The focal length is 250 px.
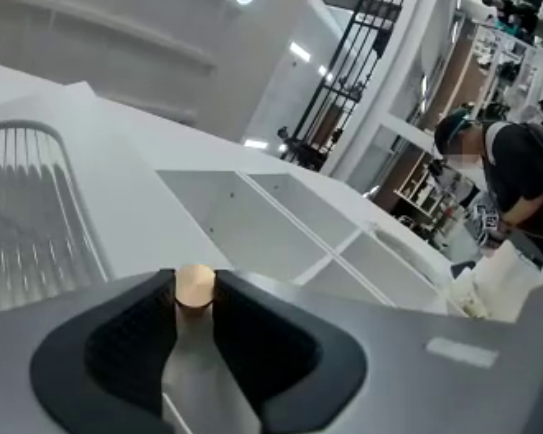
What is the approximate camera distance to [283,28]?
4500mm

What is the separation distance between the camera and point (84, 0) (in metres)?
1.954

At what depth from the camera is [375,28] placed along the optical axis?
338.2 centimetres

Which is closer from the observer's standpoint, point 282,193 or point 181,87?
point 282,193

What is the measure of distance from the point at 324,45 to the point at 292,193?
236.93 inches

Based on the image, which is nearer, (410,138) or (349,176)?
(410,138)

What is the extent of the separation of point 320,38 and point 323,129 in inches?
100.26

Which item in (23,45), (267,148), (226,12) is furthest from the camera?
(267,148)

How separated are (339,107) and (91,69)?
4.277m

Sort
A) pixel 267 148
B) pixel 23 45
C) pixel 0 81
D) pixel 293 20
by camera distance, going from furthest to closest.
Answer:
pixel 267 148 → pixel 293 20 → pixel 23 45 → pixel 0 81

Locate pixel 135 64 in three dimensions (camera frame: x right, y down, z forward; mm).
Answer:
(-2202, -2570, 3235)

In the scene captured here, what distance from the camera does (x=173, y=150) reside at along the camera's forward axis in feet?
3.498

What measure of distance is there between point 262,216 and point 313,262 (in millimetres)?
153

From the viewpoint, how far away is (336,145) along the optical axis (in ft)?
13.102

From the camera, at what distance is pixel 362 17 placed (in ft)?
11.773

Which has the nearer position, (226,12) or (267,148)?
(226,12)

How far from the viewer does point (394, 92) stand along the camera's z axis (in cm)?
340.0

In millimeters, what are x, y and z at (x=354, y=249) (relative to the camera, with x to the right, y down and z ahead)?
(240, 95, 761)

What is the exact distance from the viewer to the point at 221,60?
4288mm

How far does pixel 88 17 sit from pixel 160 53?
1431 millimetres

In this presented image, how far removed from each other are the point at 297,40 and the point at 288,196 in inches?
204.47

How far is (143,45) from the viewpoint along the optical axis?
3.090 meters

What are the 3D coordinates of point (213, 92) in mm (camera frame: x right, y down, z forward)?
(-1121, -2586, 4665)
